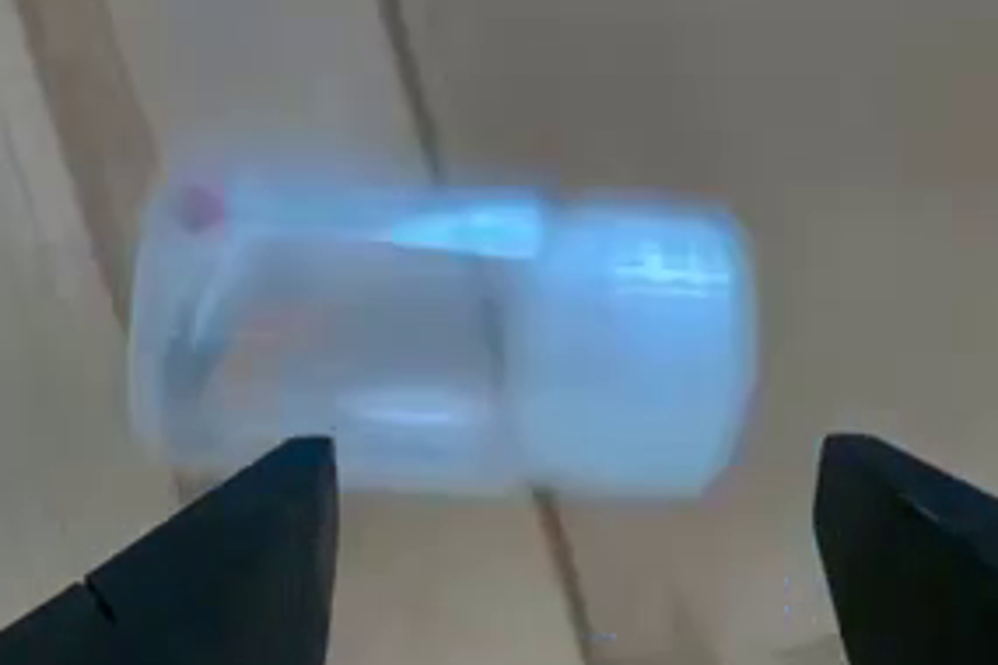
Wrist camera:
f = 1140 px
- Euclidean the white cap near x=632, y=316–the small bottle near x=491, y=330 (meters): 0.018
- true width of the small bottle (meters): 0.039
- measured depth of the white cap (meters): 0.147
